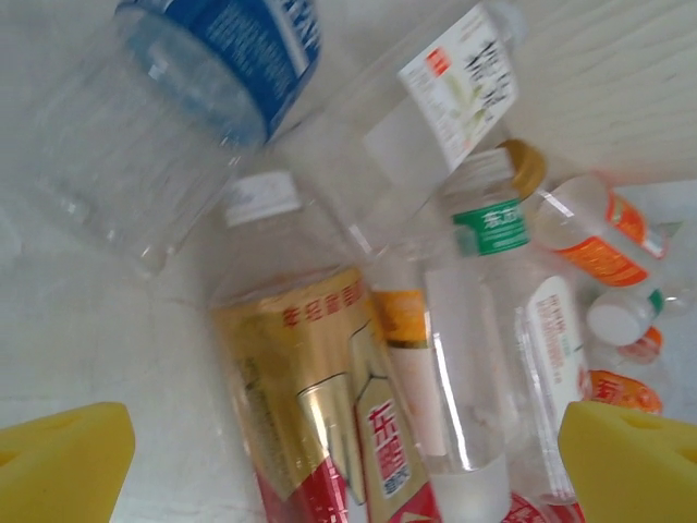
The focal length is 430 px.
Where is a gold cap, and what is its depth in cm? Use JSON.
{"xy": [528, 160], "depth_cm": 26.0}
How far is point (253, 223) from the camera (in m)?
0.168
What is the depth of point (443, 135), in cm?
20.8
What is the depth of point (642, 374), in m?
0.423
